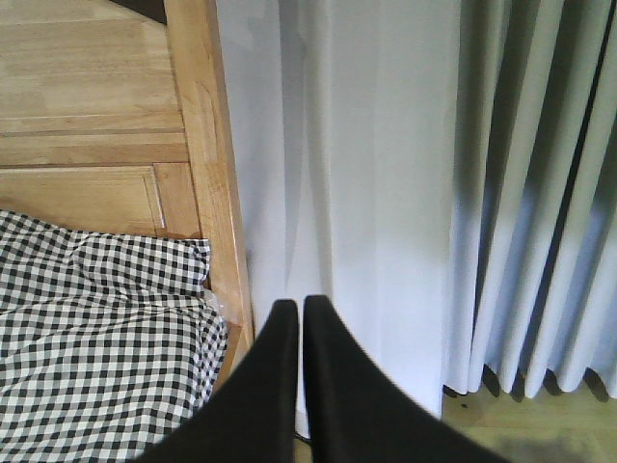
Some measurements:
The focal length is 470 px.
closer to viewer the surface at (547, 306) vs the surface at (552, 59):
The surface at (552, 59).
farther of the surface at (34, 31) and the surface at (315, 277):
The surface at (315, 277).
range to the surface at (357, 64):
31.5 in.
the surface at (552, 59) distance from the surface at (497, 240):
14.6 in.
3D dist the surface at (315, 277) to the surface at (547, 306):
21.4 in.
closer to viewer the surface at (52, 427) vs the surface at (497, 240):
The surface at (52, 427).
